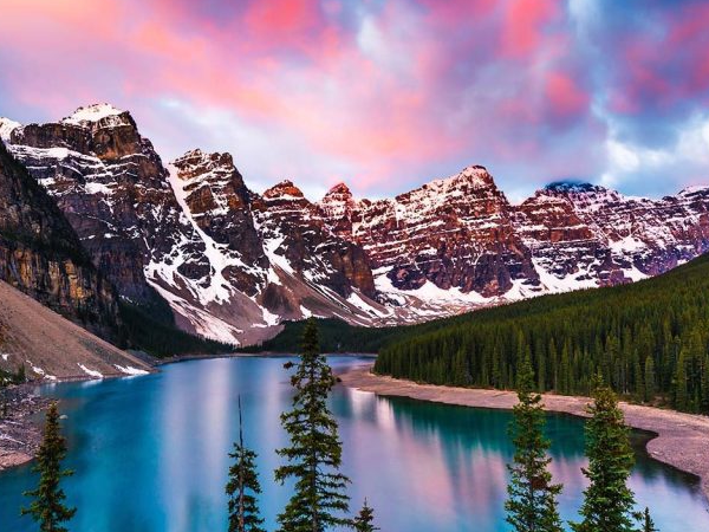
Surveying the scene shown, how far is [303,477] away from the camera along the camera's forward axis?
17747mm

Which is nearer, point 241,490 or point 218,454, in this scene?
point 241,490

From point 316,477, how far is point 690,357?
76.4 m

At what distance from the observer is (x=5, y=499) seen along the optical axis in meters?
39.5

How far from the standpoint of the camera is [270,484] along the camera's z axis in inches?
1850

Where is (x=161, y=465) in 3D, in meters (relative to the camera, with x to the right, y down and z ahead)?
(-19.71, 20.17, 52.97)

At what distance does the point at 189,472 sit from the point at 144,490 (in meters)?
6.33

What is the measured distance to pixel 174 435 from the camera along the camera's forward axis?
67.0 metres

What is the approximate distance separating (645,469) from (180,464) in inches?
1724

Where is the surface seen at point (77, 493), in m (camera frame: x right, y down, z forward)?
(-23.19, 18.96, 43.15)

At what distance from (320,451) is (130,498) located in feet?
112

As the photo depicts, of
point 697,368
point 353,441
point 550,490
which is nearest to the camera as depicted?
point 550,490

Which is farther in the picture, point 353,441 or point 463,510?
point 353,441

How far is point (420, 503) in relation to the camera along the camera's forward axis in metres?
42.3

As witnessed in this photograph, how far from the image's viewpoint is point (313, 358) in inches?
692

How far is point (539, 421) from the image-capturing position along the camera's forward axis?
2124 cm

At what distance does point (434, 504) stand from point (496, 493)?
5851 millimetres

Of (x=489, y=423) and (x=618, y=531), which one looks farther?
(x=489, y=423)

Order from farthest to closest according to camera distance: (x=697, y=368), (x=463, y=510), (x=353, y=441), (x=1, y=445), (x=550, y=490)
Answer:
1. (x=697, y=368)
2. (x=353, y=441)
3. (x=1, y=445)
4. (x=463, y=510)
5. (x=550, y=490)

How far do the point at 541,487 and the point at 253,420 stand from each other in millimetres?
62793

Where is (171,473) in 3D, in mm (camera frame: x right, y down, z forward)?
(-17670, 19917, 50283)

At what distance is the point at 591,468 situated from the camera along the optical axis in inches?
618

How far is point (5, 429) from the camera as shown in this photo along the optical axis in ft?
187
